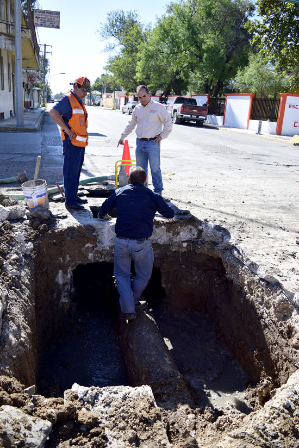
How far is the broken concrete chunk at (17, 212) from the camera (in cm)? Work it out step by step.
Edges: (7, 209), (25, 209)
True size: about 24.9 cm
Apparent size = 25 - 7 = 18 px
Focal length: about 370 px
Distance = focal length * true size / apparent size = 370 * 24.9 / 18 = 511.8 cm
